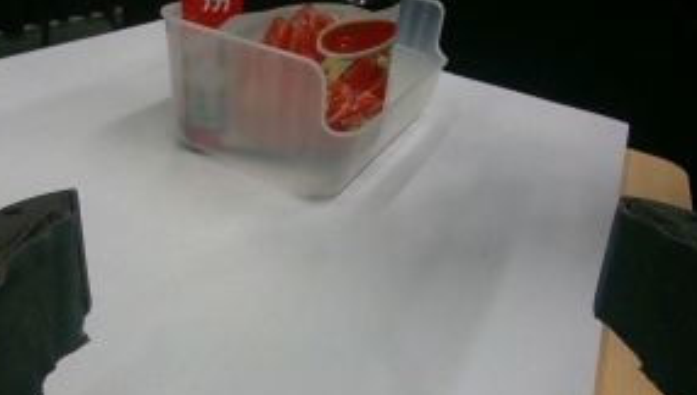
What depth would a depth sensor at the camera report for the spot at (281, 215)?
About 32.0 cm.

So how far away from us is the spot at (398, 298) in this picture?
About 27.7 cm.

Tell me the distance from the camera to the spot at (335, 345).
About 24.3 cm.

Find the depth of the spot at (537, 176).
About 42.4 cm.

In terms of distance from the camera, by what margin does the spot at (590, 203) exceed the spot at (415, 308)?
About 12.7 cm.

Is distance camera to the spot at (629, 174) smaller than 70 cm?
Yes.

